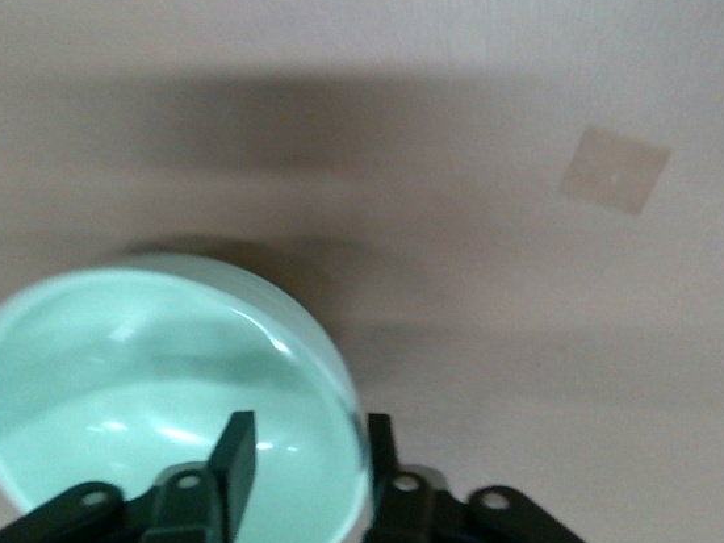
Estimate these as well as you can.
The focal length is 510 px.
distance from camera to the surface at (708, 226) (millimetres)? ~177 millimetres
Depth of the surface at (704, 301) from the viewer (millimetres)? ~189 millimetres
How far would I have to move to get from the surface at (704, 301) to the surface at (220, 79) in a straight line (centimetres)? ~19.1 centimetres
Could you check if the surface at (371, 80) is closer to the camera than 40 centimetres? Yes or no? yes
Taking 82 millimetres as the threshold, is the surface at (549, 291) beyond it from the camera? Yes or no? yes
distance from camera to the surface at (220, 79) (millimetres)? ~168 millimetres
